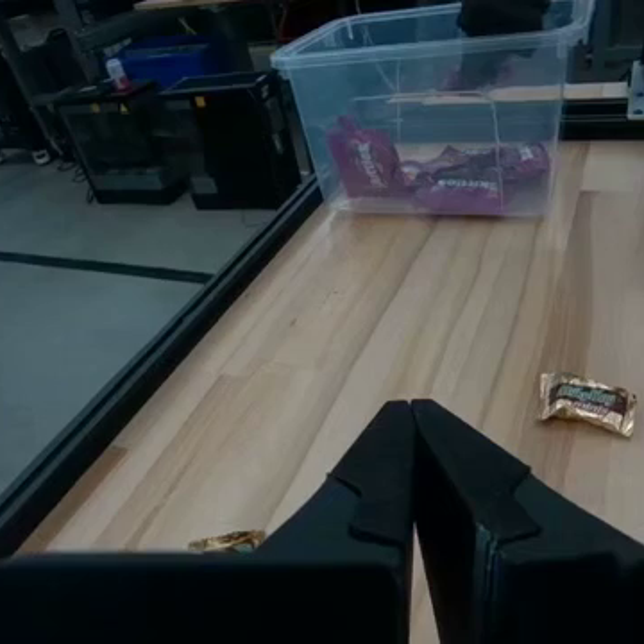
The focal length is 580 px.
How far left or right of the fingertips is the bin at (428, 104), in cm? Just about 5.1 centimeters to the right.
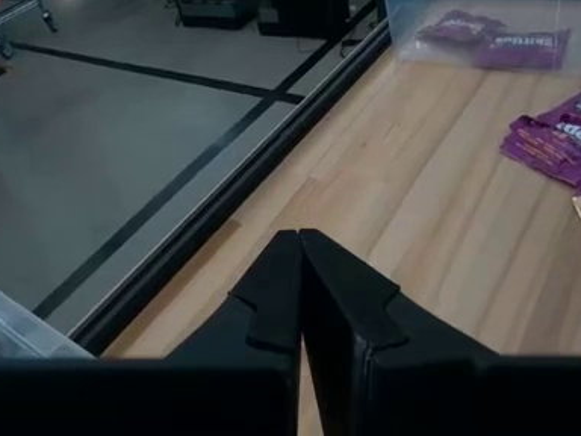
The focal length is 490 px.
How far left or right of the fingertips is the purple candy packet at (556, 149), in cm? Just about 24.5 centimeters to the right.
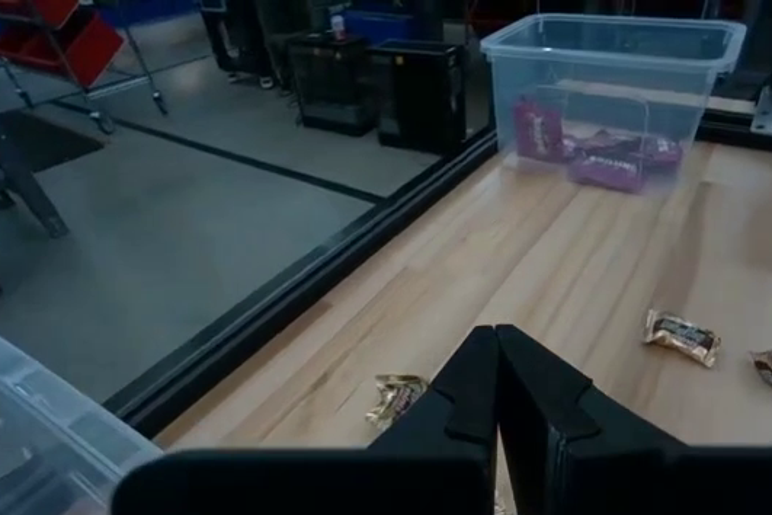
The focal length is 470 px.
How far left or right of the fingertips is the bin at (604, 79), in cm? Just about 14.5 centimeters to the right.
